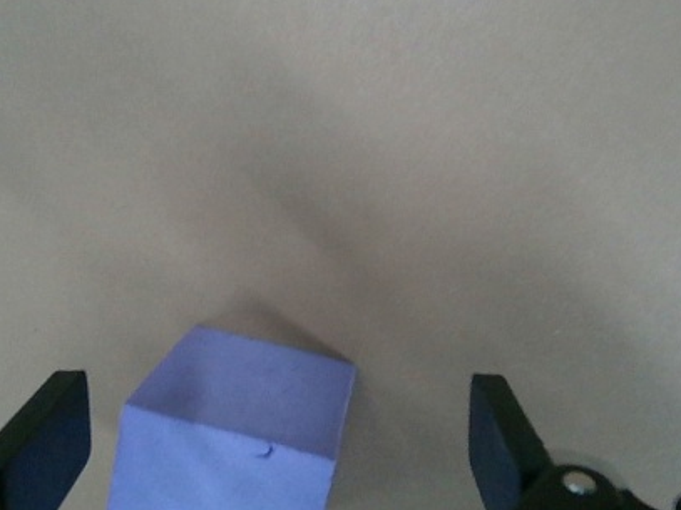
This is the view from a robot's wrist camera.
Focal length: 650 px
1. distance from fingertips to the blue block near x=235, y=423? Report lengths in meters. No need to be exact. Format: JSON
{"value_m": 0.02}
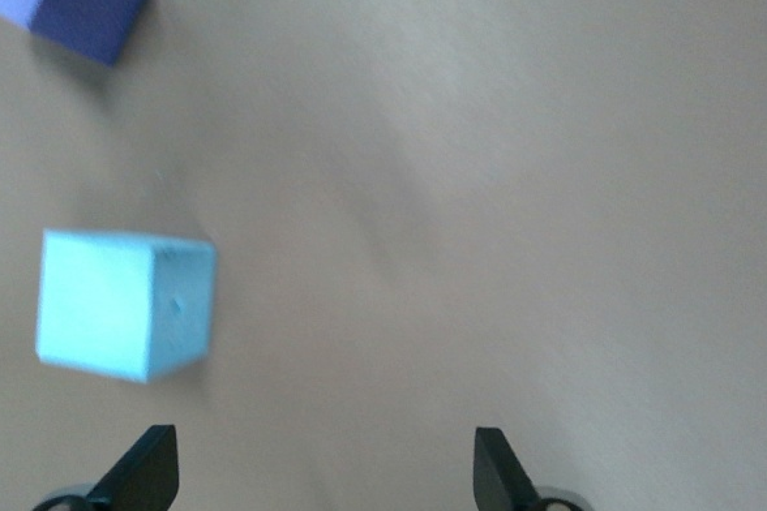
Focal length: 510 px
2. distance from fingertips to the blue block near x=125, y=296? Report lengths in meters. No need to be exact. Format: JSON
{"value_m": 0.13}
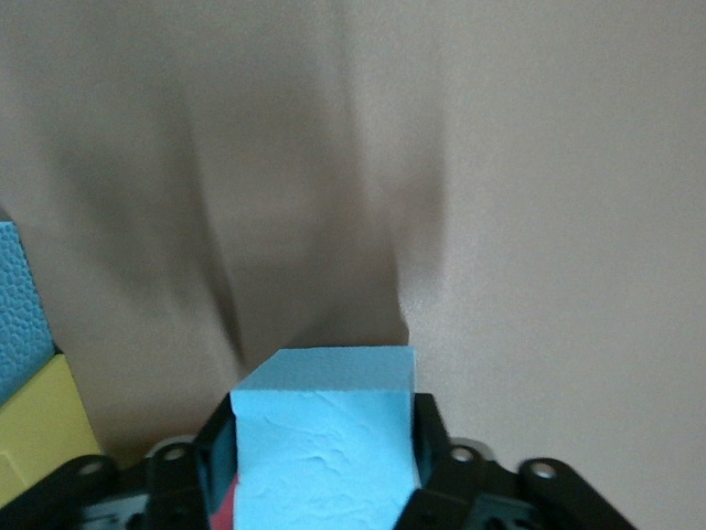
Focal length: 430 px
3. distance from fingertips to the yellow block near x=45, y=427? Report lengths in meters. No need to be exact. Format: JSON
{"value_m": 0.11}
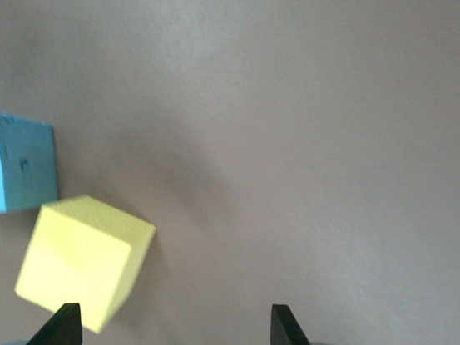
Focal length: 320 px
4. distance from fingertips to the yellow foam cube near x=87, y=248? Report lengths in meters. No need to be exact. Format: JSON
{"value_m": 0.07}
